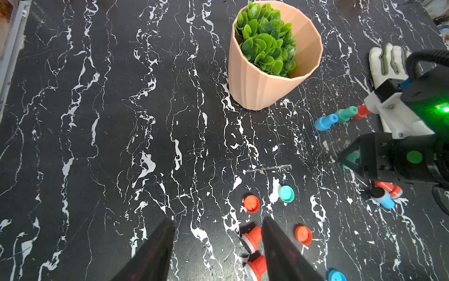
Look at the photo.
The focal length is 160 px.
Operator: What's the lateral misalignment of the teal cap at <286, 192> relative to the jaws (cm)? Tell me briefly.
Robot: Approximately 11.8 centimeters to the right.
Operator: What's the lateral misalignment of the red cap at <251, 204> relative to the jaws (cm)? Tell me briefly.
Robot: Approximately 5.5 centimeters to the right.
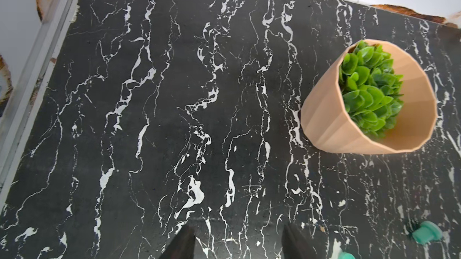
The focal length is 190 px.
Operator: What's the lateral misalignment of the green plant relative to the jaws (cm)? Tell me briefly.
Robot: Approximately 14.5 centimeters to the right.
Operator: What's the lateral misalignment of the plant pot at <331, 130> relative to the jaws (cm)? Tell me briefly.
Robot: Approximately 11.5 centimeters to the right.
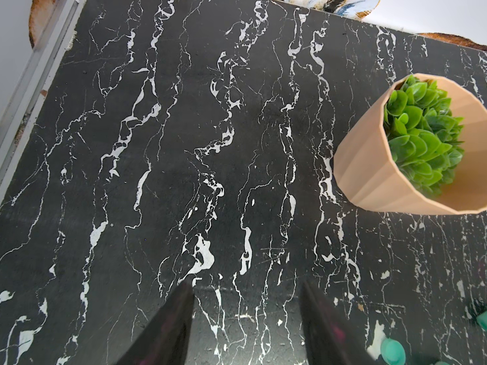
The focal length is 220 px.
Operator: What's the lateral misalignment of the potted plant at <439, 171> relative to the jaws (cm)? Tell me briefly.
Robot: Approximately 18.3 centimeters to the right.
Operator: What's the lateral misalignment of the plant pot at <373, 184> relative to the jaws (cm)? Tell me briefly.
Robot: Approximately 12.8 centimeters to the right.
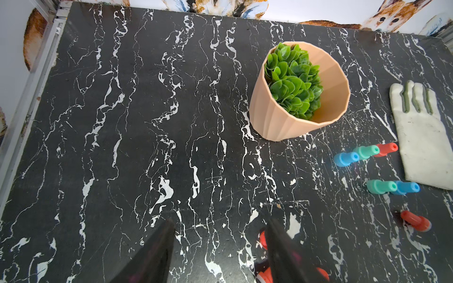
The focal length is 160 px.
Operator: What's the lateral misalignment of the beige pot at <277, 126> relative to the jaws (cm)? Tell me briefly.
Robot: Approximately 8.5 centimeters to the right.
